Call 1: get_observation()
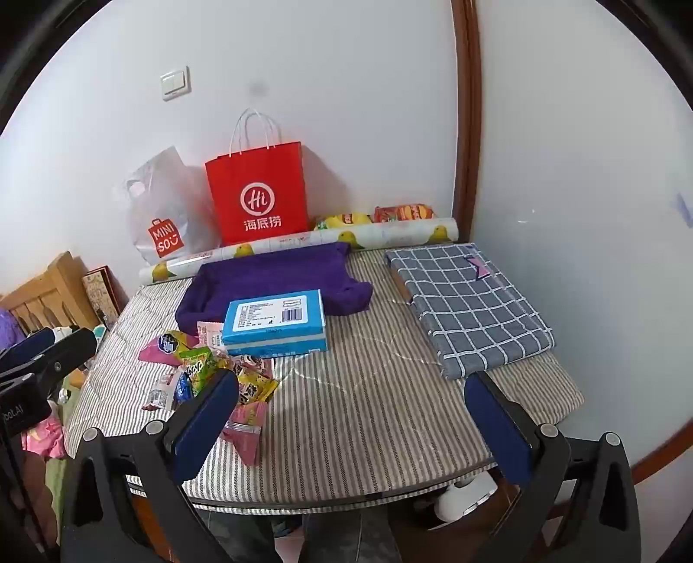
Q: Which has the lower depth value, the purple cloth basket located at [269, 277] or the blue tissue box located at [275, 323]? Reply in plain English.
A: The closer one is the blue tissue box.
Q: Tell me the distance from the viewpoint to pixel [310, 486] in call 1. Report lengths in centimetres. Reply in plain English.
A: It's about 24 centimeters away.
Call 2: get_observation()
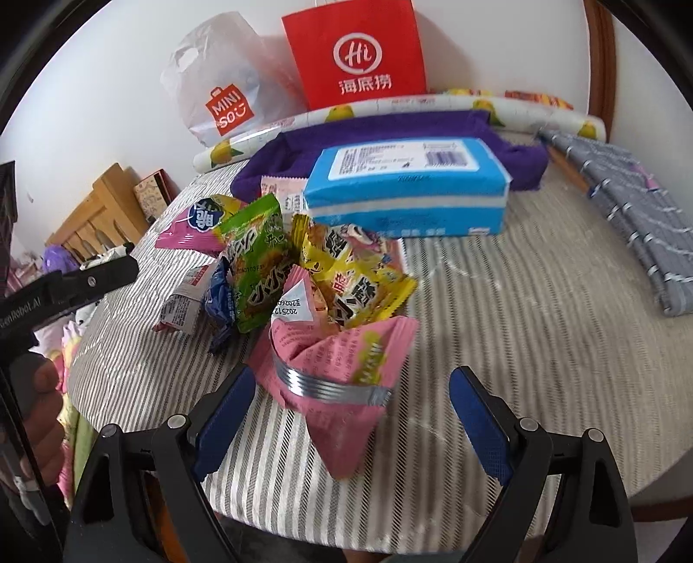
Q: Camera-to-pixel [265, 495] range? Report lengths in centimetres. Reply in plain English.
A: Around 11 centimeters.
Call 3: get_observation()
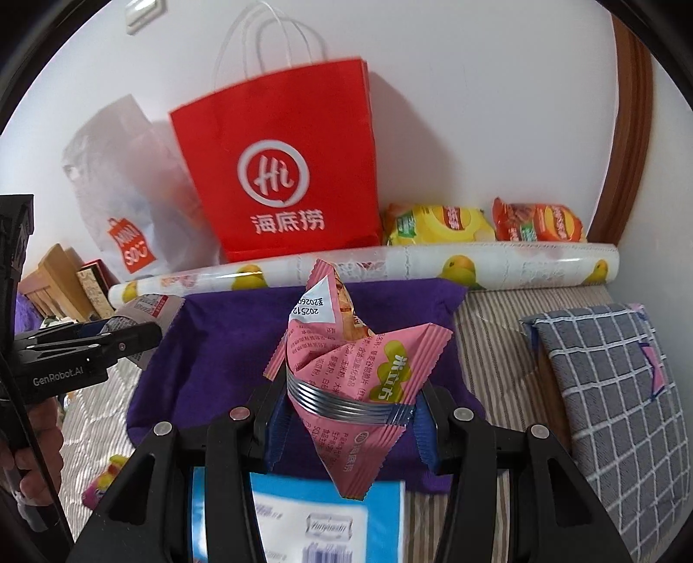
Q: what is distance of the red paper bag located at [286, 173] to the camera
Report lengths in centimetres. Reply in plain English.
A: 27 centimeters or so.
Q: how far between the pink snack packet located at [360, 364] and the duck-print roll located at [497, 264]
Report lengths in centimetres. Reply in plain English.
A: My estimate is 26 centimeters.
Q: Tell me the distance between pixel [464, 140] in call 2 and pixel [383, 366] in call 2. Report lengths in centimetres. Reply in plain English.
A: The distance is about 21 centimeters.
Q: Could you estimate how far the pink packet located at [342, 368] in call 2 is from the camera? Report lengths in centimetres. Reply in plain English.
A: That's 10 centimeters.
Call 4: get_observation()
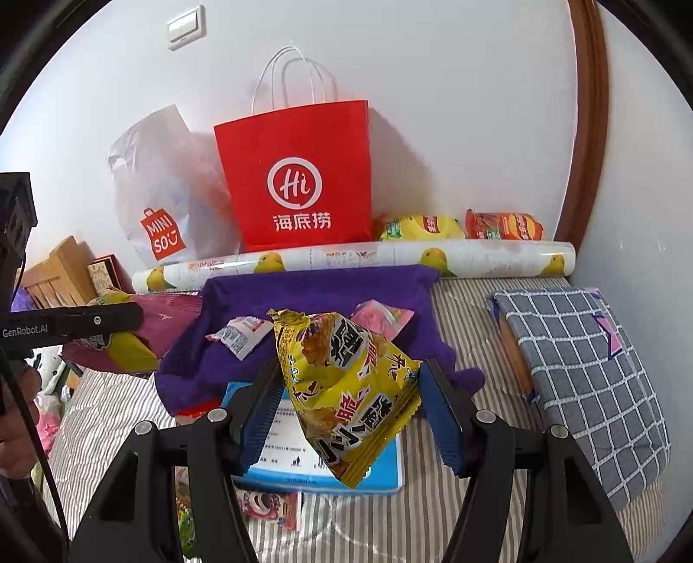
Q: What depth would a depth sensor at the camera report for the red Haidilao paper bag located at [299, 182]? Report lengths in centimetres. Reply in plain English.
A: The depth is 36 centimeters.
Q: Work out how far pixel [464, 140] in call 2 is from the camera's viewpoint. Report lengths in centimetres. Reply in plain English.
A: The camera is 20 centimeters from pixel [464, 140] in call 2.
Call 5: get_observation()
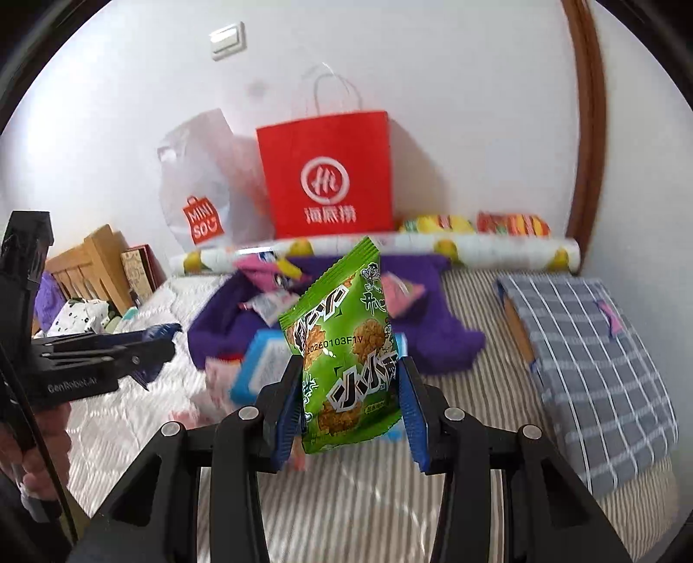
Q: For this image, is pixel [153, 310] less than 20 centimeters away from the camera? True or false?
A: false
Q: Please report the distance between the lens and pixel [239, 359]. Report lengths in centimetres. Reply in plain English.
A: Maybe 29 centimeters.
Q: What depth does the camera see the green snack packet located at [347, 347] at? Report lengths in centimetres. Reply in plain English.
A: Around 10 centimeters.
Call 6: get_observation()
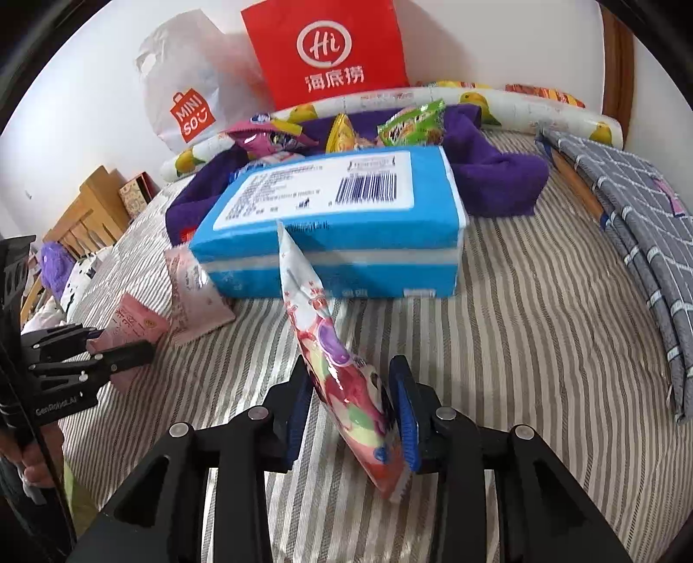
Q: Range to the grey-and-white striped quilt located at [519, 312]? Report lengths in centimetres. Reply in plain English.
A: Roughly 13 centimeters from the viewpoint.
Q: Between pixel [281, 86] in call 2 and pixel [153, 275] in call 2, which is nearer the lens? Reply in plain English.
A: Pixel [153, 275] in call 2 is the nearer one.
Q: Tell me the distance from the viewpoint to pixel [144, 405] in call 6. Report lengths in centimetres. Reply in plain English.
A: Pixel [144, 405] in call 6 sits about 14 centimeters away.
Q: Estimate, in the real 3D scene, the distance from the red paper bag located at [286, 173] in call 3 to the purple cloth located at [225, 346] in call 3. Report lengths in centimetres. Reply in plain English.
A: Close to 21 centimeters.
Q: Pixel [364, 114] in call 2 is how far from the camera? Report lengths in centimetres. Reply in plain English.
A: About 37 centimeters.
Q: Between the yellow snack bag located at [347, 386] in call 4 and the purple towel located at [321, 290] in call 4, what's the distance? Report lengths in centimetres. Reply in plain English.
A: I get 30 centimeters.
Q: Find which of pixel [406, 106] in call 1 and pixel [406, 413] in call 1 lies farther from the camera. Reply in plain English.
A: Pixel [406, 106] in call 1, by depth.
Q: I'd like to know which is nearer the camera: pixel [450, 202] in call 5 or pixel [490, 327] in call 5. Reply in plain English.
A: Pixel [490, 327] in call 5 is nearer the lens.
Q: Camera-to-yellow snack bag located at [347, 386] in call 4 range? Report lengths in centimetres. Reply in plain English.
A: 10 centimeters from the camera.
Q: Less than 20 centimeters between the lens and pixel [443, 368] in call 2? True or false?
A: true
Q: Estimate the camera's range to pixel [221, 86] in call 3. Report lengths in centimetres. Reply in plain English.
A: Roughly 26 centimeters from the viewpoint.
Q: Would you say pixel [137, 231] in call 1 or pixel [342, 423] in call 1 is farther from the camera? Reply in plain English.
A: pixel [137, 231] in call 1
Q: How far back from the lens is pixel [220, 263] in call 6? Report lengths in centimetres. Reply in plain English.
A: Approximately 15 centimeters.
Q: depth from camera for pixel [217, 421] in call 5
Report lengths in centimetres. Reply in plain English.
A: I'd estimate 20 centimeters.
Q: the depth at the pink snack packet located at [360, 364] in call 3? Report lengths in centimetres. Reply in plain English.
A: That's 8 centimeters.
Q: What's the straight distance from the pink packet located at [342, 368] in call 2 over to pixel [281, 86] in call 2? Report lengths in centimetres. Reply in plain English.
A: That's roughly 53 centimeters.
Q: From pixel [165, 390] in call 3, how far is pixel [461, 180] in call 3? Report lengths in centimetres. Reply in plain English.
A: About 50 centimeters.
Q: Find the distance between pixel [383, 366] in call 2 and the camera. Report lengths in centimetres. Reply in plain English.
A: It's roughly 11 centimeters from the lens.
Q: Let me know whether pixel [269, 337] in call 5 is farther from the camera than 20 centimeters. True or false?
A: true
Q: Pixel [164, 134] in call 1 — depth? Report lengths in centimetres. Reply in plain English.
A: Depth: 50 centimeters.
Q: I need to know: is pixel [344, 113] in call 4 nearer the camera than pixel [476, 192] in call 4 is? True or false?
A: true
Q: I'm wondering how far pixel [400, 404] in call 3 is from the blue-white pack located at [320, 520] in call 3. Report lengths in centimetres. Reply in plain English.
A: It's about 11 centimeters.
